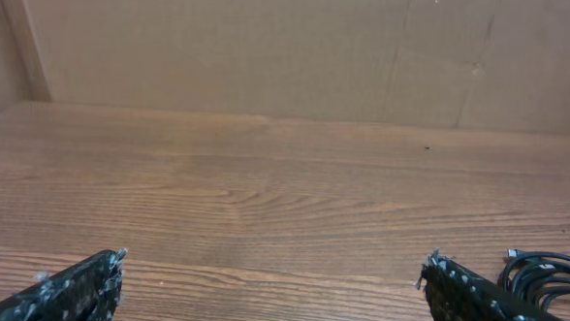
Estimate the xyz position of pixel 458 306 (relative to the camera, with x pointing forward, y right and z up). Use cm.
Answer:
(8.1, 4.5, -3.8)

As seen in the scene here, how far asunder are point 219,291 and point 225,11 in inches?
18.00

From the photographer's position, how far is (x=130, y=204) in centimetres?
37.2

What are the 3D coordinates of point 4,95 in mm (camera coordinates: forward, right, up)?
(591, -544, 126)

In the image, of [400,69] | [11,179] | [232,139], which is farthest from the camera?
[400,69]

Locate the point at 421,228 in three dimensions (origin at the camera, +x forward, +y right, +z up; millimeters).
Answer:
(360, 155, -77)

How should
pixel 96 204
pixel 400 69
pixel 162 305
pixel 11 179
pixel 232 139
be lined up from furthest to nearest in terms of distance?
pixel 400 69 → pixel 232 139 → pixel 11 179 → pixel 96 204 → pixel 162 305

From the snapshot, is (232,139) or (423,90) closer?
(232,139)

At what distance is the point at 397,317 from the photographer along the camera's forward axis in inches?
10.42

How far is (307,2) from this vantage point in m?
0.525

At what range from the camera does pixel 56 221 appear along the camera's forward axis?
34.0cm

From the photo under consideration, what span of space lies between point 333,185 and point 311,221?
80 mm

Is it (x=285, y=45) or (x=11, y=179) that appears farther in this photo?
(x=285, y=45)

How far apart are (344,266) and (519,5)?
52.2 centimetres

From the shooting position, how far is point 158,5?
1.763ft

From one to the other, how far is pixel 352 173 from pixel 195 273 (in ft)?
0.848

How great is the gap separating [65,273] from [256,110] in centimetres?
56.3

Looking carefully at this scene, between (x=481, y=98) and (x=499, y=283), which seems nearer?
(x=499, y=283)

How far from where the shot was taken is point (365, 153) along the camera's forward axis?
50.6 cm

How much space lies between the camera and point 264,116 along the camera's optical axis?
612 mm

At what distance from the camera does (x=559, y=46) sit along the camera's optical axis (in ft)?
1.773

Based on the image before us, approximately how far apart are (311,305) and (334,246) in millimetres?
75

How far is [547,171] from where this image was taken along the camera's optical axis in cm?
48.2
